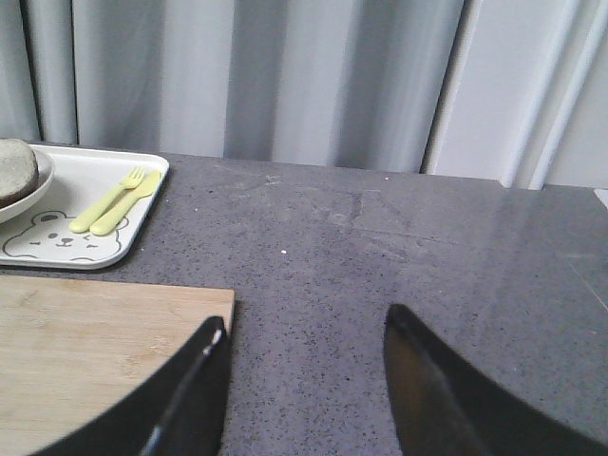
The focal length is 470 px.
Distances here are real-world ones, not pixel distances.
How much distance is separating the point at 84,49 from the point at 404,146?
49.0 cm

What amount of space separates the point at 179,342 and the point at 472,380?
334 millimetres

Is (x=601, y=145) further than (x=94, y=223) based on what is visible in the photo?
Yes

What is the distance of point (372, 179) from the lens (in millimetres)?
725

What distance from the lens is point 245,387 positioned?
1.199ft

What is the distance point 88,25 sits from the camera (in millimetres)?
642

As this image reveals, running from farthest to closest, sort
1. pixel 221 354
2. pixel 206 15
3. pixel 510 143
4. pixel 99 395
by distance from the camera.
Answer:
pixel 510 143 > pixel 206 15 > pixel 99 395 > pixel 221 354

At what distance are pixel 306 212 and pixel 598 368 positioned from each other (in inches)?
13.87

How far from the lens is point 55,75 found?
0.673 meters

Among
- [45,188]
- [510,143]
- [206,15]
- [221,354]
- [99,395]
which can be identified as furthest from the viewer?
[510,143]

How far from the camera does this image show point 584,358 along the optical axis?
43.4cm

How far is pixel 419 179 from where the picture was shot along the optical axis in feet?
2.433

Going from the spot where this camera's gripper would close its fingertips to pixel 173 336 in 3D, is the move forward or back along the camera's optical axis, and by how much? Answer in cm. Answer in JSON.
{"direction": "forward", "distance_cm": 26.7}

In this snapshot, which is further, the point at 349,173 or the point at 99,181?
the point at 349,173

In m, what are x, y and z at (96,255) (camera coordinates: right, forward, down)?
(-0.211, 0.485, 0.039)

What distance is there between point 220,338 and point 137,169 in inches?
23.34

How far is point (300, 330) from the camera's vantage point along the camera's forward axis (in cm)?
42.7

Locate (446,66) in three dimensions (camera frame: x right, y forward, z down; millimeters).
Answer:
(209, 678, -218)

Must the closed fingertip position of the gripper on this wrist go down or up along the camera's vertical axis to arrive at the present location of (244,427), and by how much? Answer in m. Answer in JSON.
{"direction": "down", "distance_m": 0.118}

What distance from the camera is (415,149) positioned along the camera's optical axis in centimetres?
74.6

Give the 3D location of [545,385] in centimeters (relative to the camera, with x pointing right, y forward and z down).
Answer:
(20.8, 40.2, 14.3)

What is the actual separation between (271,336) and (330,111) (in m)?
0.411

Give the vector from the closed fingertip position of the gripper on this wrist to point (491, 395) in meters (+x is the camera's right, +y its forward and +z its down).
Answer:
(0.027, -0.043, -0.004)

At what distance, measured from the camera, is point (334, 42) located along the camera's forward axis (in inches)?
26.31

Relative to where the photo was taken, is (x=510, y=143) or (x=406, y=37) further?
(x=510, y=143)

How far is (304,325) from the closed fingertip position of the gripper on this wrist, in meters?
0.324

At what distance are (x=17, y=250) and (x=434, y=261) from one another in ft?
1.470
